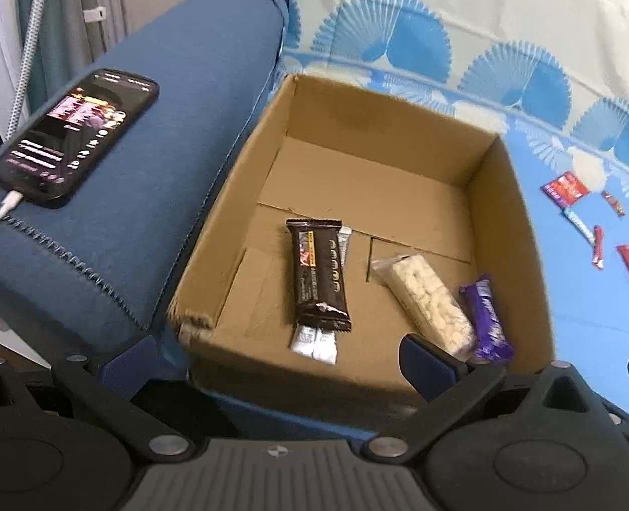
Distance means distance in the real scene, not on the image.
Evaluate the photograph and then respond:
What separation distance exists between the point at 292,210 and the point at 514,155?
47.8 cm

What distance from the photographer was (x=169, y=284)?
300mm

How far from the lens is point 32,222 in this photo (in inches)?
7.74

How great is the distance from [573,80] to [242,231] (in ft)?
2.464

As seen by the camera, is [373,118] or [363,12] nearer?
[373,118]

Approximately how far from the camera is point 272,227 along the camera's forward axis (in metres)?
0.397

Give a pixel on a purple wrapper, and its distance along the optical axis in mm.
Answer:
(487, 317), 325 mm

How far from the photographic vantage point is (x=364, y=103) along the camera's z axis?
16.92 inches

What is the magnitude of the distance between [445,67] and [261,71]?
1.227ft

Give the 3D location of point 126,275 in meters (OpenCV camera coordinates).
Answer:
(-0.133, 0.015, 0.242)

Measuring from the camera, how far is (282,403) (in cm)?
28.7

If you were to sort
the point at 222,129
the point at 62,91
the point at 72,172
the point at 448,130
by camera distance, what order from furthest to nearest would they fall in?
1. the point at 448,130
2. the point at 222,129
3. the point at 62,91
4. the point at 72,172

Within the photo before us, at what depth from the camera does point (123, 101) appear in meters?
0.270

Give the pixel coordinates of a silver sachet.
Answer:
(314, 345)

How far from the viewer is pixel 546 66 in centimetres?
58.4

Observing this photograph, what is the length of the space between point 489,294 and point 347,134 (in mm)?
267

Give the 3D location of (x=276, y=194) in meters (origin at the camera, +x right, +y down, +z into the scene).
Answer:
(-0.044, -0.071, 0.424)

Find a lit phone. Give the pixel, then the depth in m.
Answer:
[79,136], 0.235 m

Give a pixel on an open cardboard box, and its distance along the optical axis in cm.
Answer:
(535, 262), 30.2 cm

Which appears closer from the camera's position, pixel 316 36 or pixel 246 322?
pixel 246 322

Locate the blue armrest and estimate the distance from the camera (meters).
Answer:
(169, 136), 0.297 meters

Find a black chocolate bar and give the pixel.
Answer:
(319,272)

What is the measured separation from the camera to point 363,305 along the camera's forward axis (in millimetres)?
362
